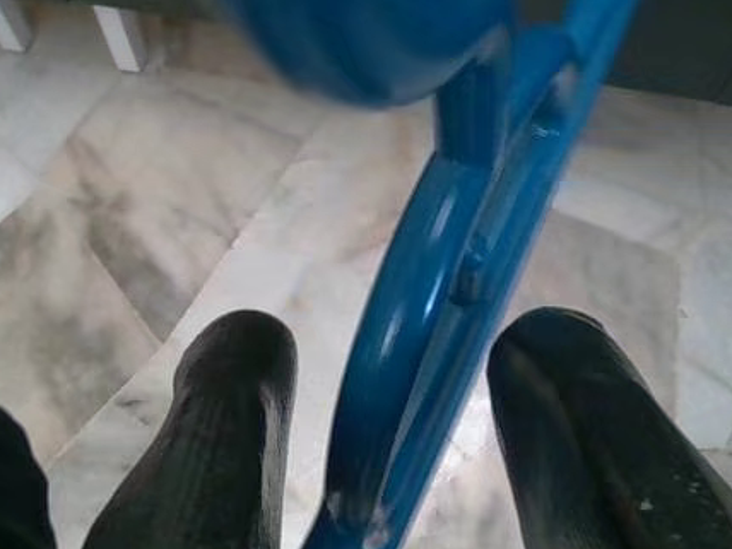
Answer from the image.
Prompt: I want to know how far the point at <271, 247> is from the camera. (Unit: cm)
Response: Measured from the camera, the point at <271, 247> is 89.2 centimeters away.

Prompt: the depth at the point at <719, 218>? (Unit: cm)
Response: The distance between the lens and the point at <719, 218> is 92.8 centimeters.

Prompt: depth from camera for the point at <589, 265>
(Unit: cm)
Response: Seen from the camera, the point at <589, 265> lies at a depth of 89.1 centimeters.

Prompt: Estimate depth: the point at <112, 57>. (Unit: cm)
Response: By my estimate, the point at <112, 57> is 101.8 centimeters from the camera.

Prompt: Looking at this photo, what's the depth of the point at <601, 288>? (Unit: cm)
Response: The point at <601, 288> lies at roughly 87.9 centimeters from the camera.

Prompt: Based on this photo, what's the distance between the point at <55, 354> and the point at <112, 57>? (Unit: cm)
Response: Going straight from the point at <55, 354> to the point at <112, 57> covers 46.0 centimeters.

Prompt: Distance of the point at <163, 17> from the lens? (Unit: cm)
Response: Seen from the camera, the point at <163, 17> lies at a depth of 104.2 centimeters.

